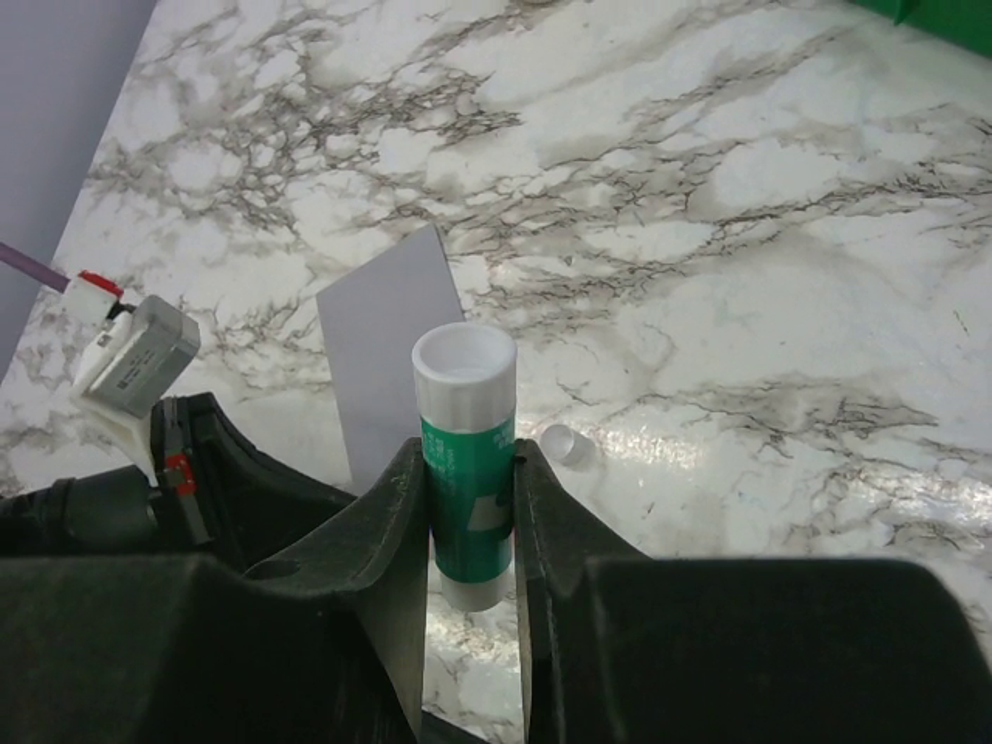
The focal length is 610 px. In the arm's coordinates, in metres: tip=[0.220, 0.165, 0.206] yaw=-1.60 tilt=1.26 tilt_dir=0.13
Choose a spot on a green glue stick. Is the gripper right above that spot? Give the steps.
Green glue stick: pixel (462, 360)
Going straight down, the gripper lands at: (654, 529)
Offset right in the picture ≈ 0.018 m, after correcting for the viewing angle (in raw pixels, the point is left of the landing spot)
Offset up in the picture ≈ 0.009 m
Picture right, in the arm's axes = (cos(yaw), sin(yaw)) = (cos(-1.60), sin(-1.60)) = (-0.029, -1.000)
Picture up, in the arm's axes = (-sin(yaw), cos(yaw)) = (1.000, -0.029)
Move = offset right × picture right + offset up × picture up = 0.018 × (-0.029, -1.000) + 0.009 × (1.000, -0.029) = (0.008, -0.018) m
Goal = tip + move = (0.220, 0.165) + (0.008, -0.018) = (0.228, 0.147) m
Length of the move = √(0.008² + (-0.018)²) = 0.01970 m
Lined up (within 0.02 m)? 0.01970 < 0.02, so yes
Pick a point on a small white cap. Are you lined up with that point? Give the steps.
Small white cap: pixel (563, 445)
Going straight down, the gripper lands at: (654, 529)
Offset right in the picture ≈ -0.044 m
Offset up in the picture ≈ 0.047 m
Picture right, in the arm's axes = (cos(yaw), sin(yaw)) = (cos(-1.60), sin(-1.60)) = (-0.029, -1.000)
Picture up, in the arm's axes = (-sin(yaw), cos(yaw)) = (1.000, -0.029)
Move = offset right × picture right + offset up × picture up = -0.044 × (-0.029, -1.000) + 0.047 × (1.000, -0.029) = (0.048, 0.043) m
Goal = tip + move = (0.220, 0.165) + (0.048, 0.043) = (0.268, 0.208) m
Length of the move = √(0.048² + 0.043²) = 0.064 m
Lined up (within 0.02 m)? 0.064 ≥ 0.02, so no
